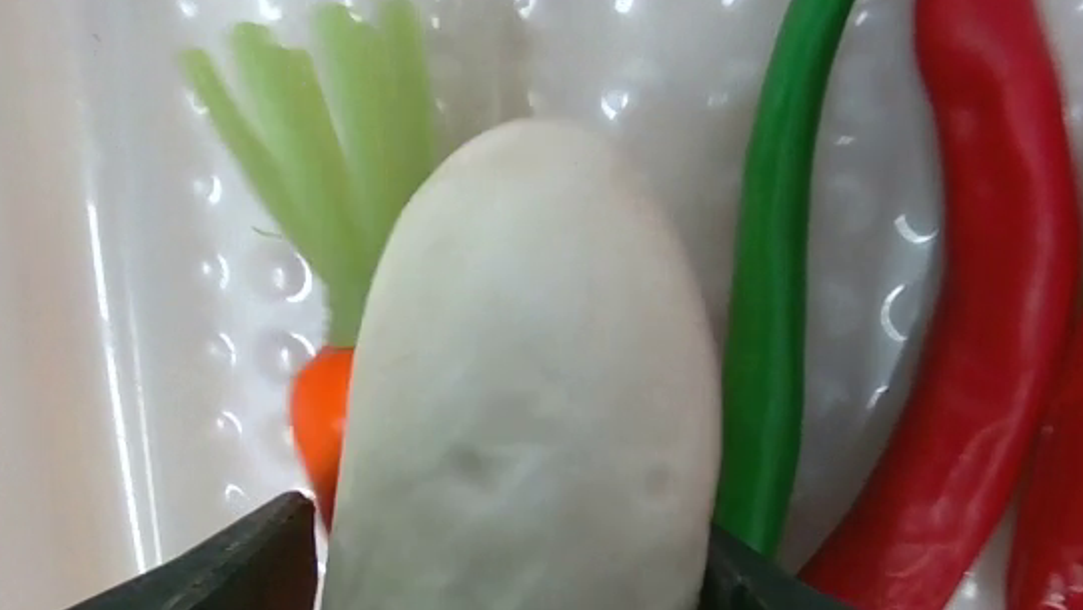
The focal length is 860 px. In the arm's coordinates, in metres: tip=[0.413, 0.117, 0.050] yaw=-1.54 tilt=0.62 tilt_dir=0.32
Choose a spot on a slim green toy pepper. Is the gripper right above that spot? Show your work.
Slim green toy pepper: pixel (782, 199)
Going straight down, the gripper lands at: (486, 516)
Gap right in the picture ≈ 0.047 m
Gap up in the picture ≈ 0.053 m
Picture right, in the arm's axes = (cos(yaw), sin(yaw)) = (cos(-1.54), sin(-1.54)) = (0.031, -1.000)
Picture up, in the arm's axes = (-sin(yaw), cos(yaw)) = (1.000, 0.031)
Move = gap right * picture right + gap up * picture up = 0.047 * (0.031, -1.000) + 0.053 * (1.000, 0.031) = (0.054, -0.045) m
New position = tip + move = (0.413, 0.117) + (0.054, -0.045) = (0.467, 0.072) m
Length of the move = sqrt(0.054^2 + (-0.045)^2) = 0.070 m
Lined up (within 0.02 m)? 0.070 >= 0.02, so no
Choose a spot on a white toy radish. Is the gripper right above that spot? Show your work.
White toy radish: pixel (502, 539)
Going straight down, the gripper lands at: (486, 516)
Gap right in the picture ≈ 0.012 m
Gap up in the picture ≈ 0.016 m, ignoring height (the point only appears below the landing spot because of the viewpoint)
Picture right, in the arm's axes = (cos(yaw), sin(yaw)) = (cos(-1.54), sin(-1.54)) = (0.031, -1.000)
Picture up, in the arm's axes = (-sin(yaw), cos(yaw)) = (1.000, 0.031)
Move = gap right * picture right + gap up * picture up = 0.012 * (0.031, -1.000) + 0.016 * (1.000, 0.031) = (0.016, -0.012) m
New position = tip + move = (0.413, 0.117) + (0.016, -0.012) = (0.429, 0.105) m
Length of the move = sqrt(0.016^2 + (-0.012)^2) = 0.02000 m
Lined up (within 0.02 m)? 0.02000 >= 0.02, so no
